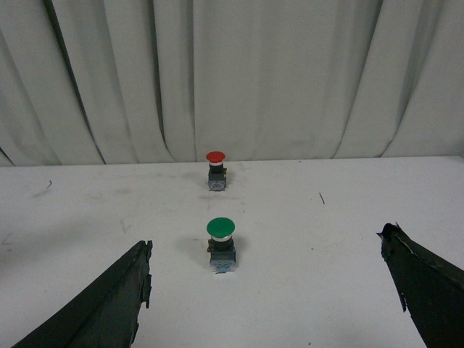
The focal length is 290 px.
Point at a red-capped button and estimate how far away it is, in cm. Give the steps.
Pixel: (216, 156)
Edge pixels: (206, 157), (225, 157)
Size in the image = 225 - 206 = 19 px
True size ≈ 3.7 cm
Distance = focal length · true size / size in the image = 290 · 3.7 / 19 = 56.5 cm
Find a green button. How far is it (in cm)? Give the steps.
Pixel: (220, 228)
Edge pixels: (206, 228), (234, 228)
Size in the image = 234 - 206 = 28 px
True size ≈ 3.7 cm
Distance = focal length · true size / size in the image = 290 · 3.7 / 28 = 38.3 cm
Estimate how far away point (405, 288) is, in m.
0.091
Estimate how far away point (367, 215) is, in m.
0.521
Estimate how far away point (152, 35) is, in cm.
53.0
